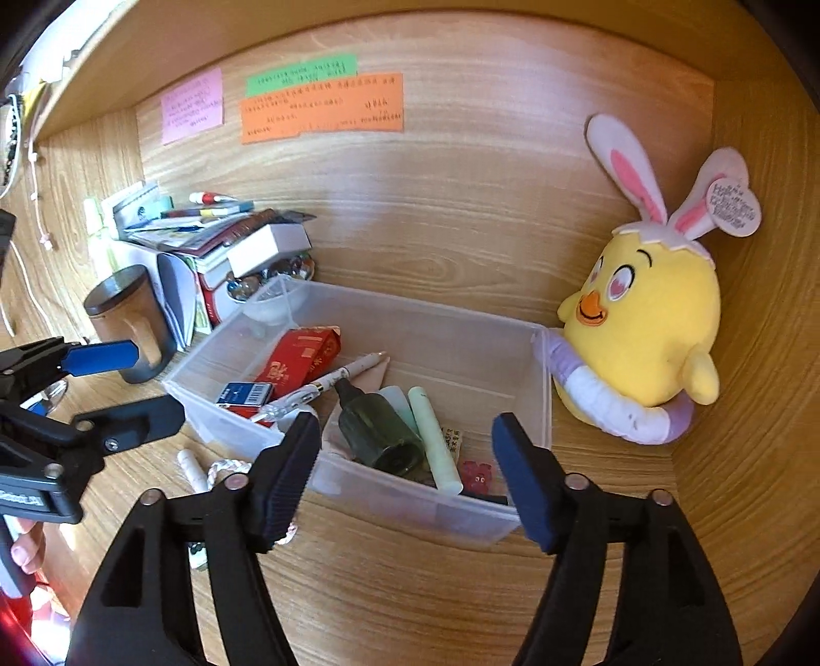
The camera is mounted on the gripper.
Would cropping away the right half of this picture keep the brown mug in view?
yes
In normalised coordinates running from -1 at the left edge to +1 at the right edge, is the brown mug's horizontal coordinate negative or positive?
negative
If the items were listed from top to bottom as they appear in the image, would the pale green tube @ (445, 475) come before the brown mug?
no
